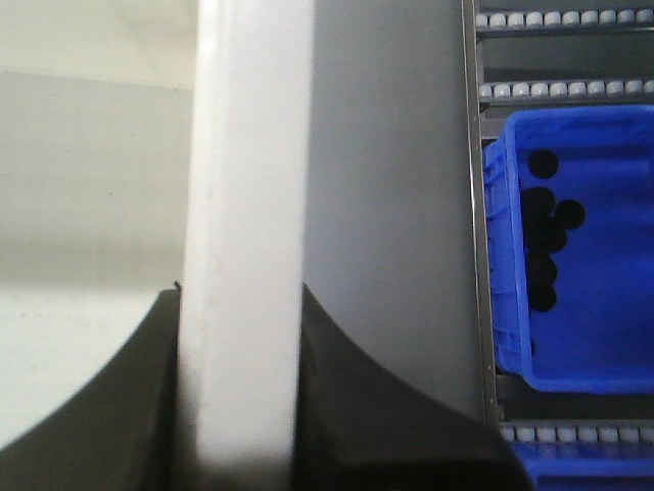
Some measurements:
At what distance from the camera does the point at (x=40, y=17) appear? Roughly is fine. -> 0.23 m
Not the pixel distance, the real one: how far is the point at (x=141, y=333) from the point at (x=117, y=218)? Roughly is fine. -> 0.22 m
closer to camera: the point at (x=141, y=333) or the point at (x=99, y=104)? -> the point at (x=141, y=333)
